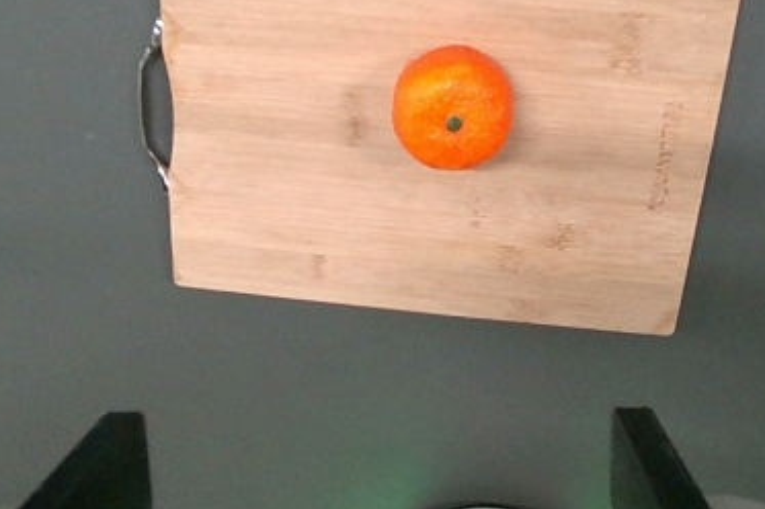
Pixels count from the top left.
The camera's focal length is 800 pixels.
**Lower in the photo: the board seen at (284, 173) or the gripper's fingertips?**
The gripper's fingertips

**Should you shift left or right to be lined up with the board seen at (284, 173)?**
Left

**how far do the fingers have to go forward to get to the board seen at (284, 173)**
Around 13.2 inches

